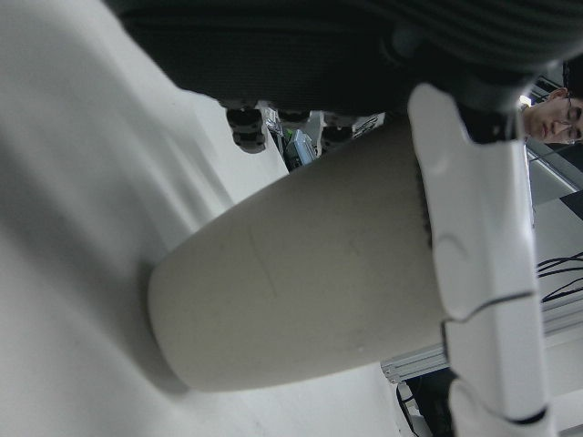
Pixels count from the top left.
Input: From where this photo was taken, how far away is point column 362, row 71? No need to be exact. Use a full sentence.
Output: The distance from the camera to point column 362, row 71 is 10 cm.
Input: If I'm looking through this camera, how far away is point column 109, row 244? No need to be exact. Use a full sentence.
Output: Point column 109, row 244 lies at roughly 15 cm from the camera.
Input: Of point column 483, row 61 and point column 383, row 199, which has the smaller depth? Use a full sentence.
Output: In the depth comparison of point column 483, row 61 and point column 383, row 199, the closer one is point column 483, row 61.
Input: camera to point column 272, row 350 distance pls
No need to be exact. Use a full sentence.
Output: The distance between the lens and point column 272, row 350 is 14 cm.
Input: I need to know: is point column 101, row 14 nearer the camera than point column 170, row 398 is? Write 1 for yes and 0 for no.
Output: 0
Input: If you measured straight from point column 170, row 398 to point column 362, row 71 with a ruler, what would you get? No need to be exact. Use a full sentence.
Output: The actual distance between point column 170, row 398 and point column 362, row 71 is close to 13 cm.
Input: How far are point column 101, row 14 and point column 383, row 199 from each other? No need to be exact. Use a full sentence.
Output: Measured point to point, point column 101, row 14 and point column 383, row 199 are 18 cm apart.
